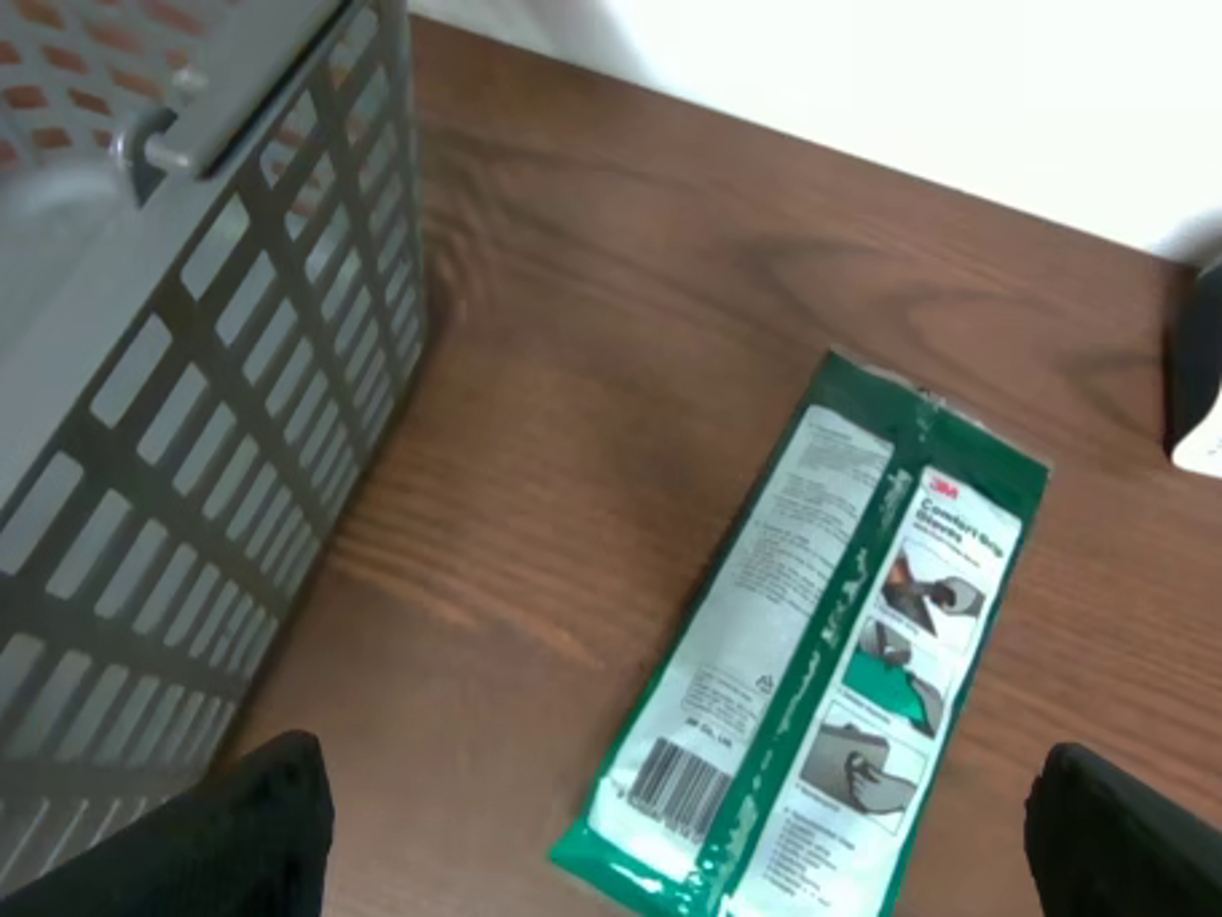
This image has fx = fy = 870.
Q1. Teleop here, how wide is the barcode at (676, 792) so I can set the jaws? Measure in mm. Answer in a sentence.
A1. The physical width of the barcode at (676, 792) comes out to 35 millimeters.

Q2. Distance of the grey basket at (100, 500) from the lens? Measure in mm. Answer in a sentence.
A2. Relative to the camera, the grey basket at (100, 500) sits at a depth of 193 millimeters.

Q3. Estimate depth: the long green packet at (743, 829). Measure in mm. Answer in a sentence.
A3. Measured from the camera, the long green packet at (743, 829) is 361 millimeters away.

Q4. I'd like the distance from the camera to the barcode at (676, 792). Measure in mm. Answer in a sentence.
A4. The camera's distance to the barcode at (676, 792) comes out to 363 millimeters.

